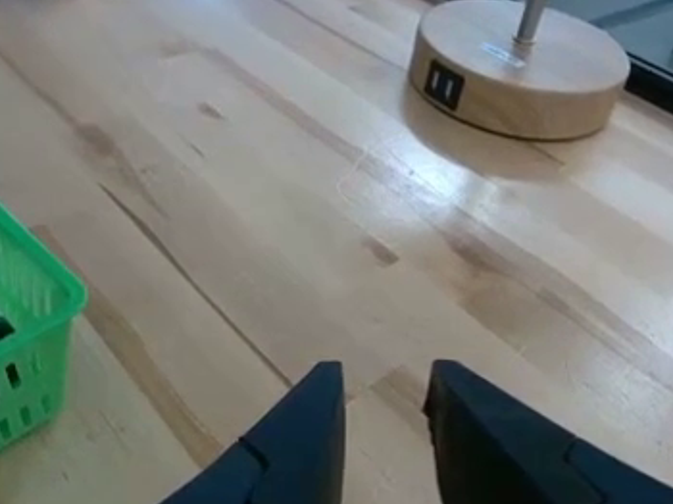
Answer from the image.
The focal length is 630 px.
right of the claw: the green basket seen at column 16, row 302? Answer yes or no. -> no
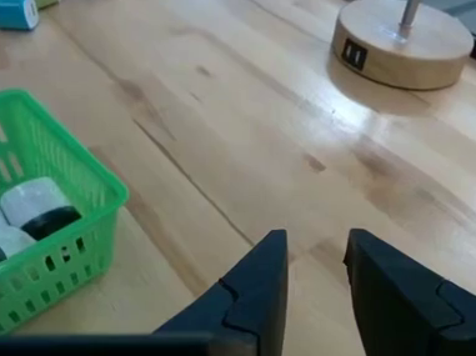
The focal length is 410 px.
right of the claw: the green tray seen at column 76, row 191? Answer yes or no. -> no
